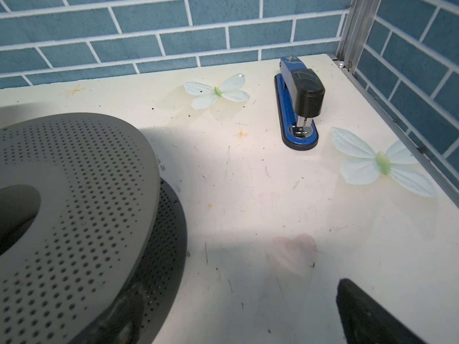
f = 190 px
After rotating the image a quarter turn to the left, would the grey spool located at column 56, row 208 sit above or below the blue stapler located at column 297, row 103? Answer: Below.
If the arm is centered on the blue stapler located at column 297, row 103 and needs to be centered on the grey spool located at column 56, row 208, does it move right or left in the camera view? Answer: Left.
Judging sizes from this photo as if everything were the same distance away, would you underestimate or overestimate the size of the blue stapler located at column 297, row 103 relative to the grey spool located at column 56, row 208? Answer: Underestimate.
